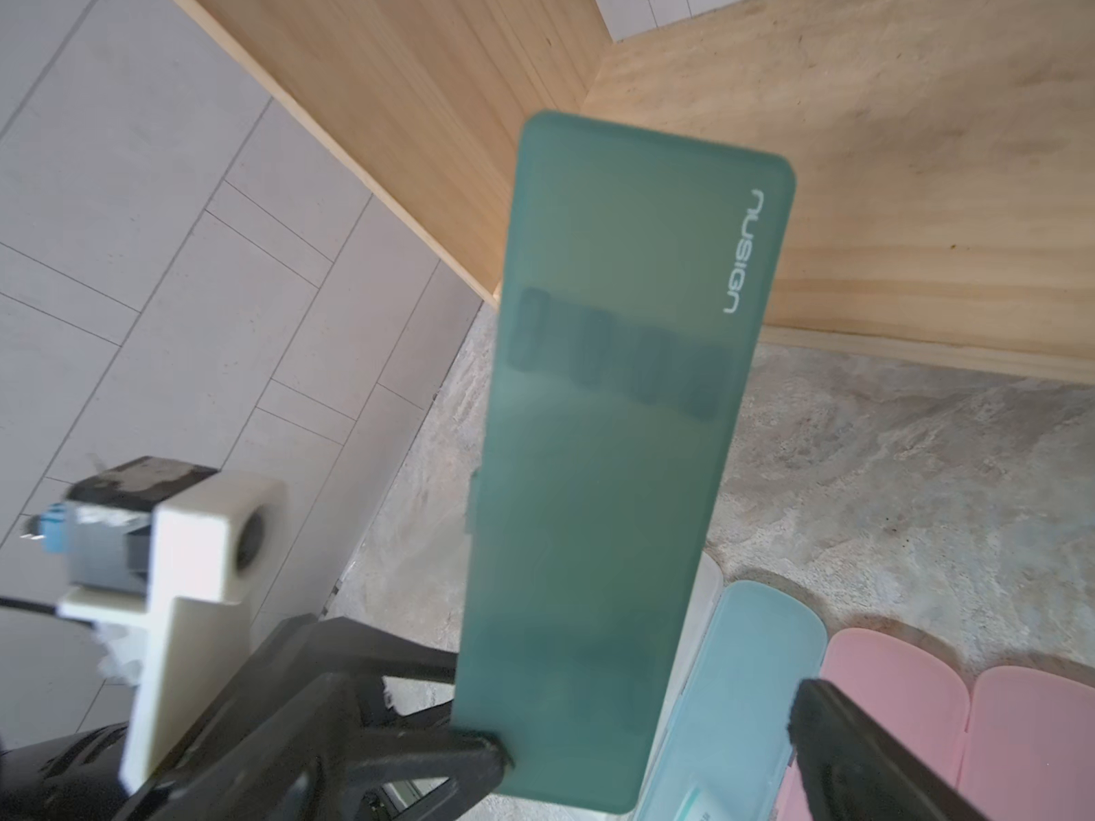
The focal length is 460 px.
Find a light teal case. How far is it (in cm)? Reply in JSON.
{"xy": [647, 224], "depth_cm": 11.9}
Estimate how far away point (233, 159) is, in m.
0.512
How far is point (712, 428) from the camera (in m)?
0.131
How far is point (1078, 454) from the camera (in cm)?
29.0
